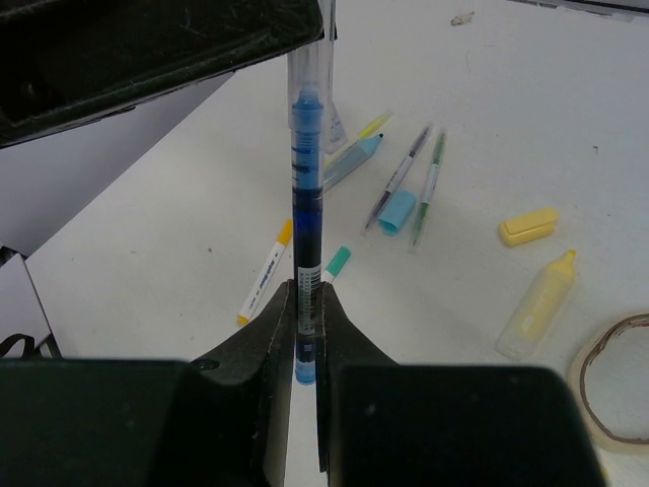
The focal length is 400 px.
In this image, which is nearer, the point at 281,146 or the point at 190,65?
the point at 190,65

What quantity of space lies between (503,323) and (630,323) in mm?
83

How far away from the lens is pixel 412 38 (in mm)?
531

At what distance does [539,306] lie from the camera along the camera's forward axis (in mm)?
302

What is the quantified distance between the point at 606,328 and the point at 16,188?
719mm

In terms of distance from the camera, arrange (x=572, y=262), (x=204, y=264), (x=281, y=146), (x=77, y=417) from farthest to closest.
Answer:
(x=281, y=146), (x=204, y=264), (x=572, y=262), (x=77, y=417)

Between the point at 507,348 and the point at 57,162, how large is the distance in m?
0.637

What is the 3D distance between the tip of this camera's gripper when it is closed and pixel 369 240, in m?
0.255

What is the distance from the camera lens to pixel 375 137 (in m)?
0.456

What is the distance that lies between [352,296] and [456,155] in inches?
7.29

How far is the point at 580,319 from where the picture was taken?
0.301 metres

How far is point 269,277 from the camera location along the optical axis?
16.24 inches

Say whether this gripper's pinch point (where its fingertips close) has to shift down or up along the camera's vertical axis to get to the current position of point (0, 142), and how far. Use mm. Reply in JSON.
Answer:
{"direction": "up", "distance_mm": 42}

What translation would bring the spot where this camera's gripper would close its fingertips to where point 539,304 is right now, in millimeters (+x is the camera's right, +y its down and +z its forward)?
(172, 26, 154)

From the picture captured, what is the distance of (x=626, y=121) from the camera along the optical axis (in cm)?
36.9

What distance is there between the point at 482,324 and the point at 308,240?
245 millimetres

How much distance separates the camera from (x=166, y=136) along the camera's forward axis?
24.08 inches

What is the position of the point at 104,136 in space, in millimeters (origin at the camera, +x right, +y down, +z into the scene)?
(-337, -173, 602)

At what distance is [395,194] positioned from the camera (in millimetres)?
395

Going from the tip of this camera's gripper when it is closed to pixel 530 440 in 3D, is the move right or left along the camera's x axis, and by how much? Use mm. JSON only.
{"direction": "right", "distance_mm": 22}

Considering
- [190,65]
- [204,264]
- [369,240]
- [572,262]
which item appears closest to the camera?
[190,65]

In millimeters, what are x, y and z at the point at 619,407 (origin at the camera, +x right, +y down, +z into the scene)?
(199, 107, 266)

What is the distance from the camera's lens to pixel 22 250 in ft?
2.021

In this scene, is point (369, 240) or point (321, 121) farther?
point (369, 240)

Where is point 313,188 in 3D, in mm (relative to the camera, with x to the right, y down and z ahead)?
(-3, -18, 120)

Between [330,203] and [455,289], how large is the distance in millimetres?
166

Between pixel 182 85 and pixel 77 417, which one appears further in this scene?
pixel 182 85
